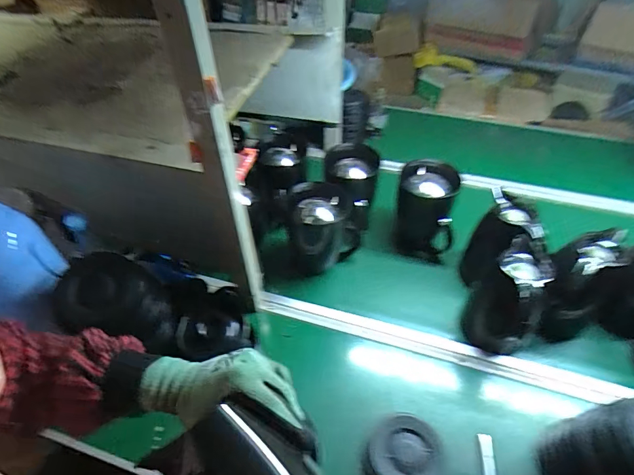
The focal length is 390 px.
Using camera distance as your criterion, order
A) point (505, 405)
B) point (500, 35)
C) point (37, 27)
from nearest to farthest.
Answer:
point (505, 405) → point (37, 27) → point (500, 35)

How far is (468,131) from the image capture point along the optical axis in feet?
3.926

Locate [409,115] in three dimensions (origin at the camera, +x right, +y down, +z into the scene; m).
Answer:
(0.285, -0.379, 1.219)

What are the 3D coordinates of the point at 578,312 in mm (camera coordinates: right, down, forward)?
(458, 132, 690)

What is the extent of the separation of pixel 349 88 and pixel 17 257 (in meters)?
0.895

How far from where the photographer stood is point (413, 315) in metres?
0.766

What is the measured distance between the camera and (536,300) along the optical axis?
63.5cm

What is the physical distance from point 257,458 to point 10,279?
45.8cm

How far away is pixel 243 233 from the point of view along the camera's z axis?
0.685m

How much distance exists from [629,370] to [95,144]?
0.999 m

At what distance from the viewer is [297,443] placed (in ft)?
1.154

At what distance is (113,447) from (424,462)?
47.6cm

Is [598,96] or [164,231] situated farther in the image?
[598,96]

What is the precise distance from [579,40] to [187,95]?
208.4 cm

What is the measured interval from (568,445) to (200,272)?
2.279 ft

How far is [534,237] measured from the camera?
0.678 meters

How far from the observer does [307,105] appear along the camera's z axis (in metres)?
1.055

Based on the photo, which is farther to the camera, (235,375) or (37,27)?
(37,27)

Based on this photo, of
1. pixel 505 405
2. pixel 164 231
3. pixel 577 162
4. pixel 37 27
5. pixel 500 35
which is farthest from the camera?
pixel 500 35

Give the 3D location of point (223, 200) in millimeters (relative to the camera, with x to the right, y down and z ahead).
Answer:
(-153, -60, 638)

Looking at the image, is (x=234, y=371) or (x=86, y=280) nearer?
(x=234, y=371)

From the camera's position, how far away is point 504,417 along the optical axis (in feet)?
2.119

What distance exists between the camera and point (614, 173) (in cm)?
116.1
